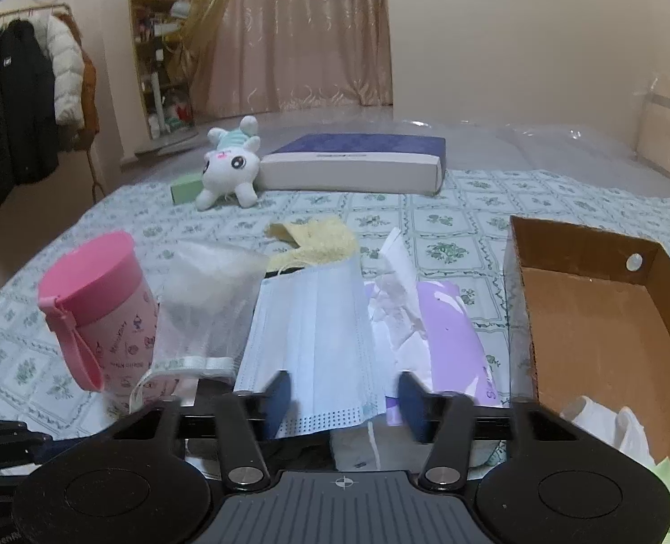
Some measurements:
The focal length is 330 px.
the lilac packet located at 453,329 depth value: 202 mm.
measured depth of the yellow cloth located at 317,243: 387 mm.
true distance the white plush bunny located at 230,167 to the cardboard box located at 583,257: 573 mm.
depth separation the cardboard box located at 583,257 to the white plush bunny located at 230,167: 261 mm.
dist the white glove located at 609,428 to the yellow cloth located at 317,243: 337 mm.
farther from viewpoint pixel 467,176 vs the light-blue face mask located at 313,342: Pixel 467,176.
